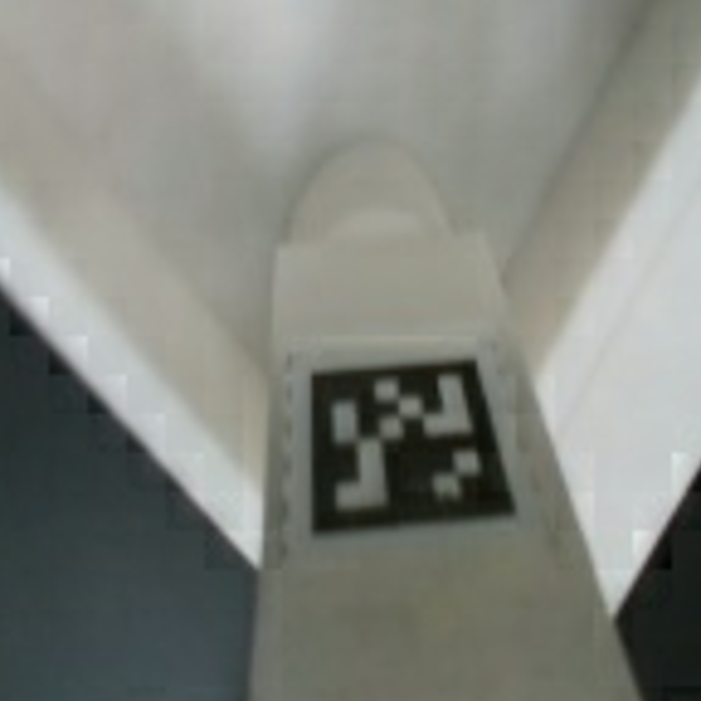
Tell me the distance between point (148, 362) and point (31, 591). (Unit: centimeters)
5.7 cm
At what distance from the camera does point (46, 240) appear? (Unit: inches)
4.4 in
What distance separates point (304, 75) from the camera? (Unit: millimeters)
134 mm
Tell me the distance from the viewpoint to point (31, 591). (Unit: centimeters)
15.4 cm
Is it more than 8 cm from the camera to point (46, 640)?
yes
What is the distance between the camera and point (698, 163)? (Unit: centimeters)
11.3 cm
